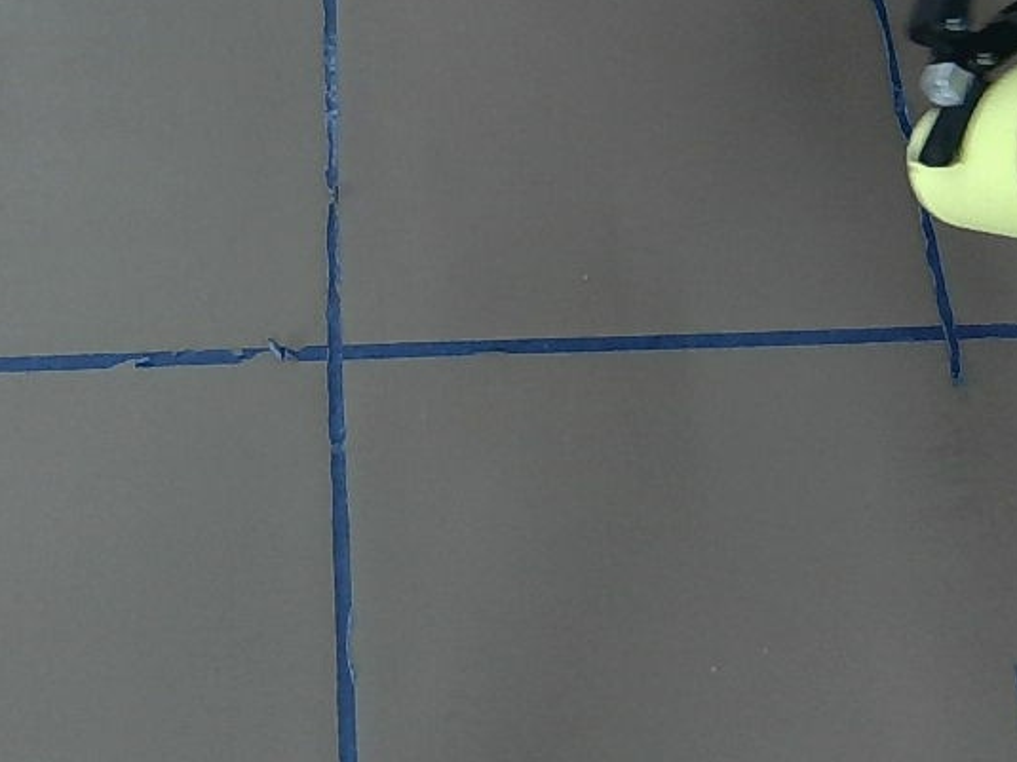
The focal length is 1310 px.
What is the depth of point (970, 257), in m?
0.883
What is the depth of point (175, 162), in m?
0.883
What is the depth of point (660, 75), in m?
0.931
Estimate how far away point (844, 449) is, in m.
0.821
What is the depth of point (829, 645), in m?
0.777
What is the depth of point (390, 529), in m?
0.788
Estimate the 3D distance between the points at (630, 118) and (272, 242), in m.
0.262
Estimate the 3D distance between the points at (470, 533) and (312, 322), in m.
0.166
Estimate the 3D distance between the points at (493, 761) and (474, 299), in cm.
27.6
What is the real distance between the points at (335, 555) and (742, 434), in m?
0.264
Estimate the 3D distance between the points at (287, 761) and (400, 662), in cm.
8.1
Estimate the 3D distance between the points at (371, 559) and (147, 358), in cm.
18.8
